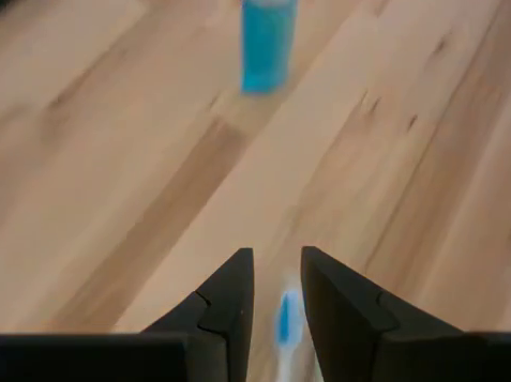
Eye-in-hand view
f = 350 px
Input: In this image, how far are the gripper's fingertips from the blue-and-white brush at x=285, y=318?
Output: The distance separating the blue-and-white brush at x=285, y=318 from the fingertips is 91 millimetres.
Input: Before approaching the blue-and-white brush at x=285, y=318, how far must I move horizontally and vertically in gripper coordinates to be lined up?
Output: The in-plane displacement from the gripper axis to the blue-and-white brush at x=285, y=318 amounts to 10 millimetres right and 71 millimetres down.
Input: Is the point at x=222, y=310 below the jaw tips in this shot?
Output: Yes.
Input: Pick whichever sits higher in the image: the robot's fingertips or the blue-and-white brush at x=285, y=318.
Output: In the image, the robot's fingertips appear higher than the blue-and-white brush at x=285, y=318.
